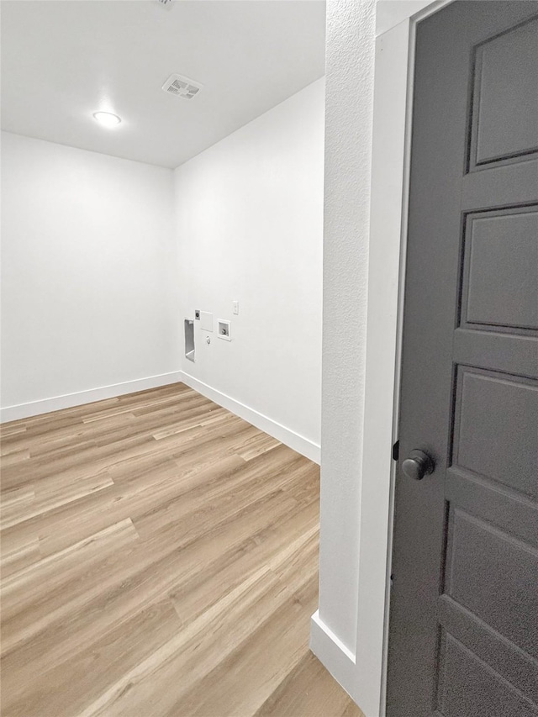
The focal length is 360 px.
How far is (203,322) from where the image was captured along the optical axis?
3.85 meters

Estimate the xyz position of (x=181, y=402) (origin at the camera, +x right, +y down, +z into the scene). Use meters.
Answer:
(-0.96, 0.48, 3.86)

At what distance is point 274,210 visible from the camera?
271 cm

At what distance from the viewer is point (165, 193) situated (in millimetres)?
4074

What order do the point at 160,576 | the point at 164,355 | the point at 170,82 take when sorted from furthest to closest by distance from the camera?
the point at 164,355, the point at 170,82, the point at 160,576

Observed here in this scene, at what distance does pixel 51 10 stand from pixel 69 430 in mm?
2859

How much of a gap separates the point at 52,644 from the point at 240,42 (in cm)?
291

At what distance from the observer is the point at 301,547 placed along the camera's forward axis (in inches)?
71.9

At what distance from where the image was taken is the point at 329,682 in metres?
1.21

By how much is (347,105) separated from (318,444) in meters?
2.13

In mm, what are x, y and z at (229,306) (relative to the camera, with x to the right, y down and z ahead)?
(-383, -500, 3404)

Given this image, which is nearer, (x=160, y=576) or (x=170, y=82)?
(x=160, y=576)

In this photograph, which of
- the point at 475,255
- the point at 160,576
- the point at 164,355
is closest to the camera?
the point at 475,255

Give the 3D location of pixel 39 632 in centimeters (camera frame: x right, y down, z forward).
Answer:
(-91, 108, 140)

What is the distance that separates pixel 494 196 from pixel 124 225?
3901mm

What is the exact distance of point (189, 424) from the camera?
3.32 m

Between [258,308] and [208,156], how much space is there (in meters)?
1.67

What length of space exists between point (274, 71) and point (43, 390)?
340 cm

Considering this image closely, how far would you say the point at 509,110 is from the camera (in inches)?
25.2

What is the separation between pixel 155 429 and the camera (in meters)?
3.21

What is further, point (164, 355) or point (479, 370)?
point (164, 355)

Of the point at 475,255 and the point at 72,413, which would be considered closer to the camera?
the point at 475,255

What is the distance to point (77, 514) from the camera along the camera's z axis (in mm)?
2104
